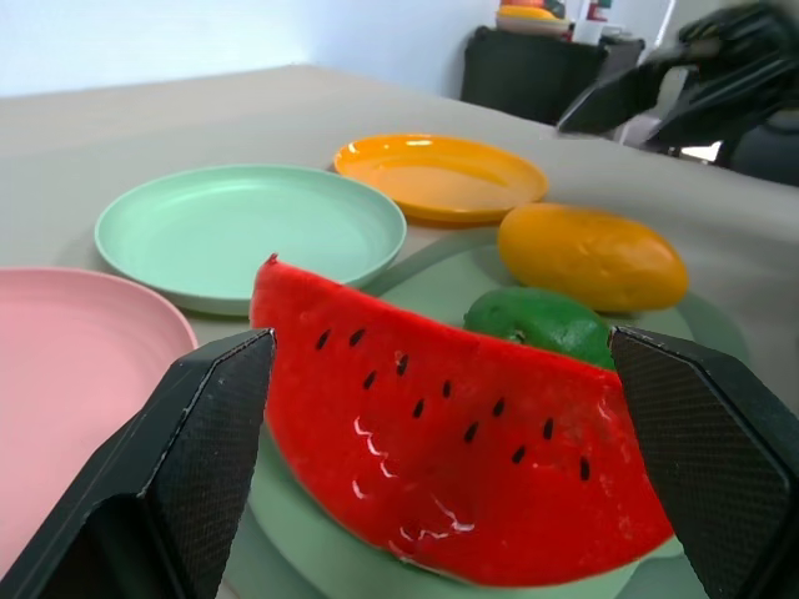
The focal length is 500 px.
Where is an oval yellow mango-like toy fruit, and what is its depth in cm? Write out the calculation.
Location: (603, 258)
Endpoints: (500, 227), (687, 289)
Apparent size = √((687 − 500)² + (289 − 227)²) = 197 px
Physical size ≈ 11.2 cm
Depth = focal length × physical size / apparent size = 500 × 11.2 / 197 = 28.4 cm
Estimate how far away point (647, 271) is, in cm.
26.7
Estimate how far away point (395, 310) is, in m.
0.15
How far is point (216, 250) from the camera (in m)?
0.32
